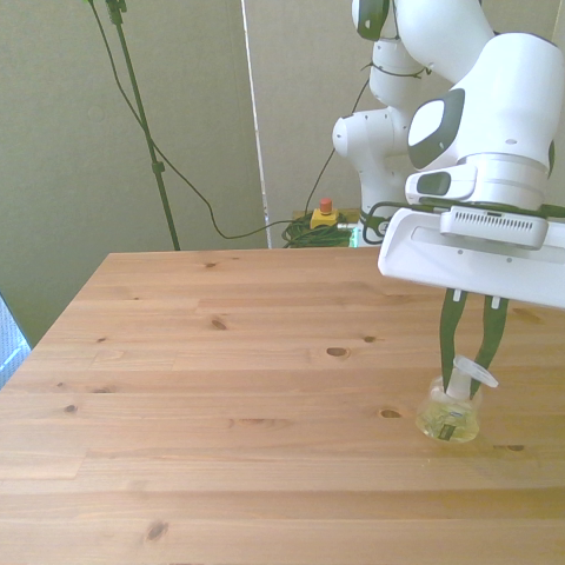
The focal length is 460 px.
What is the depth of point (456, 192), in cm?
43.3
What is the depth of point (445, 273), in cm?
44.6
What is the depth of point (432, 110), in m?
0.489
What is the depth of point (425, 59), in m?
0.641
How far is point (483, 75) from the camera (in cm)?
44.5
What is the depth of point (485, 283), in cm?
43.4
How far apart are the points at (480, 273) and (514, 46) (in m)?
0.212
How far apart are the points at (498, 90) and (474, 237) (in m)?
0.136
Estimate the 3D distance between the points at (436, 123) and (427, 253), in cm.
14.1
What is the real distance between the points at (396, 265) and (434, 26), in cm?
35.2
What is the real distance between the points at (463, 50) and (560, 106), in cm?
23.5
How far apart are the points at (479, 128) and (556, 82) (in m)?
0.075
